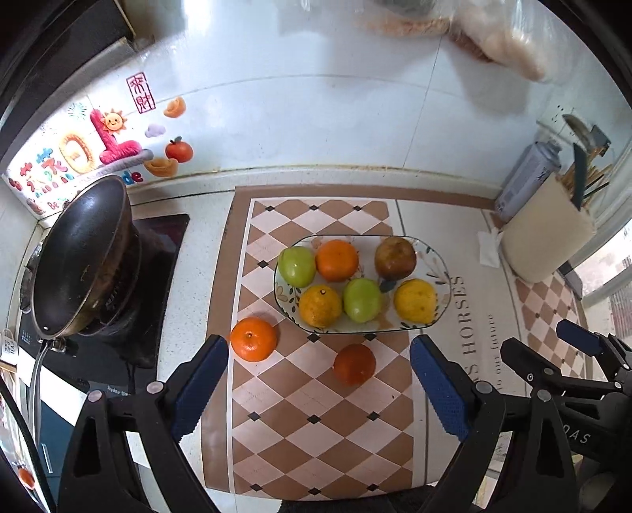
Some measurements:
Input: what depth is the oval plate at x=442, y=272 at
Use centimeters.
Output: ~36.6 centimeters
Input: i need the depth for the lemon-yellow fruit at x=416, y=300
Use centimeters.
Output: ~30.2 centimeters
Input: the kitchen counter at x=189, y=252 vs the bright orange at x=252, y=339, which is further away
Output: the kitchen counter
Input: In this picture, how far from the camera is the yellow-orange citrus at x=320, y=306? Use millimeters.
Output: ~303 millimeters
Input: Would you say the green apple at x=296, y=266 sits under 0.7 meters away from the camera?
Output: yes
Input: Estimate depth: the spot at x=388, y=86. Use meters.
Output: ~0.288 meters
